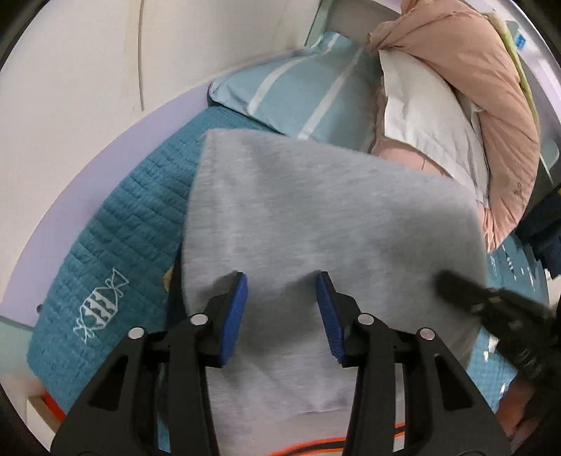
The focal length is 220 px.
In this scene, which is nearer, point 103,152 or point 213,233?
point 213,233

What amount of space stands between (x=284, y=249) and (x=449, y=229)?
108 millimetres

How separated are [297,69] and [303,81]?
47 mm

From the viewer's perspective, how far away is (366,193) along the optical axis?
0.379 feet

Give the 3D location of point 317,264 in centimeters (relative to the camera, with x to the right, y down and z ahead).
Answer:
(1.9, 2.0, 11.2)

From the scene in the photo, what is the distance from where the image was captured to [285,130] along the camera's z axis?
1.159 feet

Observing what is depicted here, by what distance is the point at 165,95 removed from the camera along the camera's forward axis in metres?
0.24

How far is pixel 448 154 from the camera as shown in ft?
0.91

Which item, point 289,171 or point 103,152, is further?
point 103,152

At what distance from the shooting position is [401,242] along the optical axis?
112 mm

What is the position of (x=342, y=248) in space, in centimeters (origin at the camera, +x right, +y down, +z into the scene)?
(3.4, 1.2, 11.3)

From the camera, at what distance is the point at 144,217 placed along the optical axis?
22.2cm

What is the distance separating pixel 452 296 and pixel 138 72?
1.225 feet

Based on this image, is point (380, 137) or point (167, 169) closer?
point (167, 169)

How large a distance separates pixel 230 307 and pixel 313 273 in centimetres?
4.9

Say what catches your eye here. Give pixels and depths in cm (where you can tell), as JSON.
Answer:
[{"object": "light blue striped pillow", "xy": [302, 95], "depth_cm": 34.1}, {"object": "white wall", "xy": [88, 70]}, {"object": "teal quilted bedspread", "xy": [116, 239], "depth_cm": 19.5}, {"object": "grey sweater", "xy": [316, 218], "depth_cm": 11.4}, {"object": "pink duvet", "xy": [491, 98]}, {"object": "white pillow", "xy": [424, 116], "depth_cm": 25.5}]

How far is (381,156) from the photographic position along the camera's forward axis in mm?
319

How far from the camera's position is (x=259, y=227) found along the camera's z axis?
113mm
